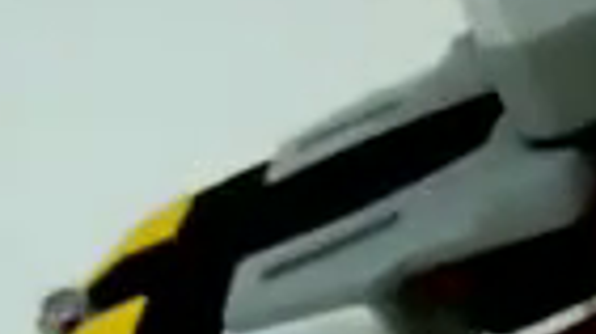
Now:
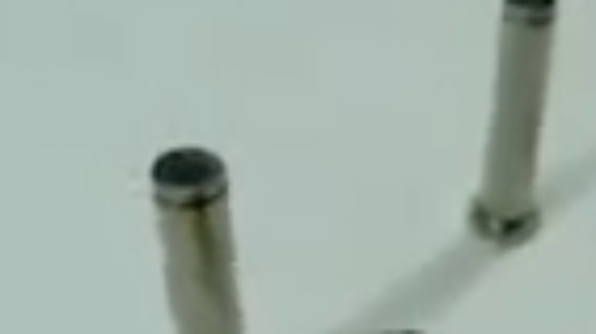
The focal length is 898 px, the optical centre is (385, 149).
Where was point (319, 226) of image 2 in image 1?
hidden
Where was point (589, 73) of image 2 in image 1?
out of view
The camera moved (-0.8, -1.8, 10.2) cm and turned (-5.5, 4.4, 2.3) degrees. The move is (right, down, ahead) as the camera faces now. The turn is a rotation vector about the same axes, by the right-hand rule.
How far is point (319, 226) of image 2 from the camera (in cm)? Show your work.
Same point in image 1: hidden, so can't triangulate
Depth by eye ≈ 21.0 cm
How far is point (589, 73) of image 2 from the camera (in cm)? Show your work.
Same point in image 1: out of view, so can't triangulate
Depth by eye ≈ 27.6 cm
